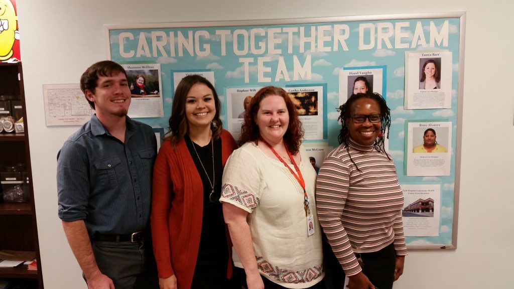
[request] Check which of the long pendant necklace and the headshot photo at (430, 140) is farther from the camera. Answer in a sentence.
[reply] Of the long pendant necklace and the headshot photo at (430, 140), the camera is farther from the headshot photo.
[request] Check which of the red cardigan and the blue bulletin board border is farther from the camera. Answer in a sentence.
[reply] Of the red cardigan and the blue bulletin board border, the camera is farther from the blue bulletin board border.
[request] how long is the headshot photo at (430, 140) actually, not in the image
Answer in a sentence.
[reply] In the real world, the longest dimension of the headshot photo at (430, 140) is about 0.18 m.
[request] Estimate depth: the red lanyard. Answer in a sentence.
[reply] The distance between the lens and the red lanyard is 1.30 m.
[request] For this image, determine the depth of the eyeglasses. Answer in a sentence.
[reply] From where the picture was taken, the eyeglasses is about 1.36 m away.
